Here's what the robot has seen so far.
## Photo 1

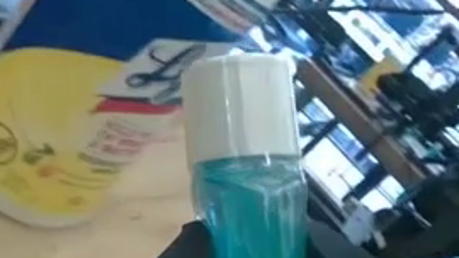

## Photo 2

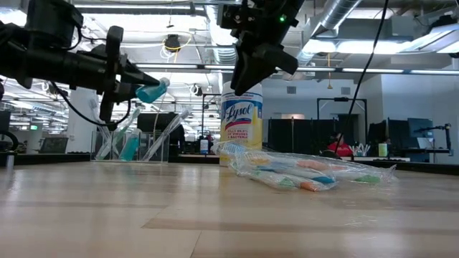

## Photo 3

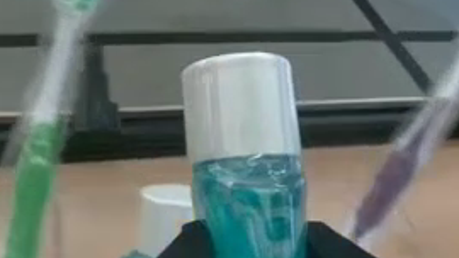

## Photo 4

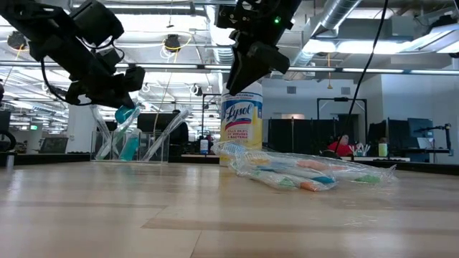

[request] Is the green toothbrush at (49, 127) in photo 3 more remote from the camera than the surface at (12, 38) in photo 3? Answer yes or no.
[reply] no
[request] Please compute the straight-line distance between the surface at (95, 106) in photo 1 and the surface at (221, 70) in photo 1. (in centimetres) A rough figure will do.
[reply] Around 19cm.
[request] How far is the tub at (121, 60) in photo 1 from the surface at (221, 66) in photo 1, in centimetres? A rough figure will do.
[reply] Approximately 17cm.
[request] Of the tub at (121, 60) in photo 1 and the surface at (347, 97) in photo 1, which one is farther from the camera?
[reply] The surface at (347, 97) in photo 1 is deeper.
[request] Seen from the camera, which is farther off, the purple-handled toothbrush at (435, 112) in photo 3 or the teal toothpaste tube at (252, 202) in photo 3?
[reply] The purple-handled toothbrush is more distant.
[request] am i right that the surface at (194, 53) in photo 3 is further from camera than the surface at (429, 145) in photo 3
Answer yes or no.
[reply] yes
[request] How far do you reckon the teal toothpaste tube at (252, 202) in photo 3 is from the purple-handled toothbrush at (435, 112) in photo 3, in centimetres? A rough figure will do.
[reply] Looks like 12cm.
